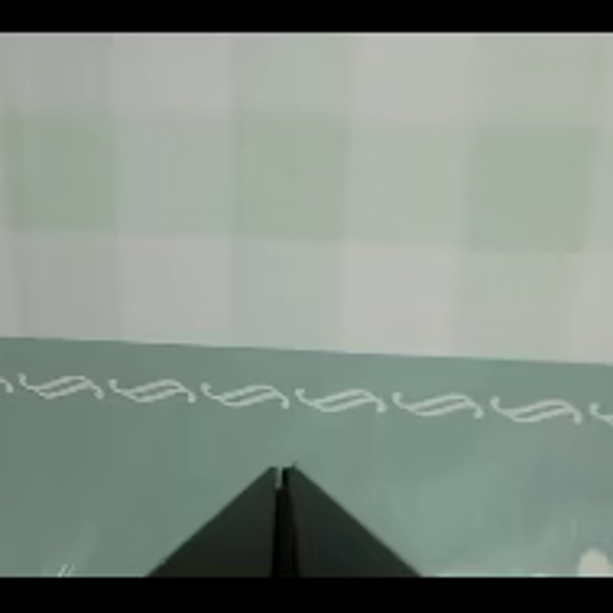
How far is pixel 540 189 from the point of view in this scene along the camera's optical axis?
26.0 centimetres

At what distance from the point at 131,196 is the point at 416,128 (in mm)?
101

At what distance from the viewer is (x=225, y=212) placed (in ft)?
0.865

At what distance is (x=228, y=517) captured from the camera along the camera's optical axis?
6.16 inches

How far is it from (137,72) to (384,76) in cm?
8.2

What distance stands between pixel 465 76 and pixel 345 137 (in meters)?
0.044

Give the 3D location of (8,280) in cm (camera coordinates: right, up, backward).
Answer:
(-11.1, 1.0, -27.3)

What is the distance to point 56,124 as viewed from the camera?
25.8 cm

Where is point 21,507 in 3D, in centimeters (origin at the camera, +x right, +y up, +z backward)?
(-11.7, -8.3, -29.7)

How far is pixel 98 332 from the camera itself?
27.7 centimetres

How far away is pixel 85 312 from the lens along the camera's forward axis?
275 millimetres

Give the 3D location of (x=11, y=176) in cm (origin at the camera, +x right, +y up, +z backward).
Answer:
(-10.4, 4.6, -26.2)

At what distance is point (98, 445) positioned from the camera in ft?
0.949

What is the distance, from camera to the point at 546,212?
0.262 m

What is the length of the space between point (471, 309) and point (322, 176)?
0.235ft

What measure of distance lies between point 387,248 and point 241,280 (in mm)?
54

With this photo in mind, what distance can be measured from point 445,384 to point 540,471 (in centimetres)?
5.1

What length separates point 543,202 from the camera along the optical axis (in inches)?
10.28
